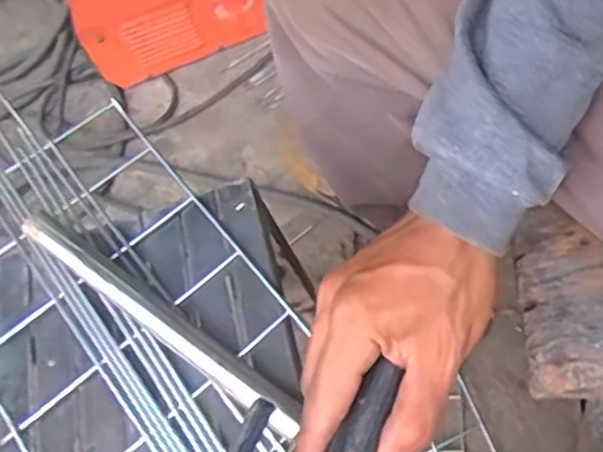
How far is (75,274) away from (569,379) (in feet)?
1.022

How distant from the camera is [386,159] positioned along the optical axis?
60.4cm

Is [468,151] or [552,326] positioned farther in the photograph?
[552,326]

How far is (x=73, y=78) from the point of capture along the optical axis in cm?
108.0

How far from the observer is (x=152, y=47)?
39.53 inches

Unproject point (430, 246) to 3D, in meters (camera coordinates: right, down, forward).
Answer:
(0.064, 0.009, 0.339)

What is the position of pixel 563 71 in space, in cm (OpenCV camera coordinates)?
(12.9, -7.6, 32.5)

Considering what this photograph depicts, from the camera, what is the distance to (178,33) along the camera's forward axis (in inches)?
39.41

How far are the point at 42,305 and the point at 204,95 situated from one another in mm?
599

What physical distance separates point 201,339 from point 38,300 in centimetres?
12.0

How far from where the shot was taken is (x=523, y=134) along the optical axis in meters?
0.320

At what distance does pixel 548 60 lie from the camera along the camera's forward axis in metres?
0.324

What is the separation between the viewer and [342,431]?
0.343 metres

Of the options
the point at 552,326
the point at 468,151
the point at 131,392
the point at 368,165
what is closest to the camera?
the point at 468,151

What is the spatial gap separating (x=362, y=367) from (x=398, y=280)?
4.4 cm

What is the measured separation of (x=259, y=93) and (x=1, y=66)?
408 millimetres

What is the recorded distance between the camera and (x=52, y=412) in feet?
1.513

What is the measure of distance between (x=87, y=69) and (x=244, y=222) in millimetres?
686

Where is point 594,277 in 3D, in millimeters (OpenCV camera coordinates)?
(179, 32, 413)

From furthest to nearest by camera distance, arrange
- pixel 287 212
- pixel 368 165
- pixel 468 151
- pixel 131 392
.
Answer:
pixel 287 212, pixel 368 165, pixel 131 392, pixel 468 151

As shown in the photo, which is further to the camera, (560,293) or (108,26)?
(108,26)

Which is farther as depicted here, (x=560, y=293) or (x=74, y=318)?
(x=74, y=318)

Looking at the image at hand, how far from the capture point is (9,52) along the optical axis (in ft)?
3.729
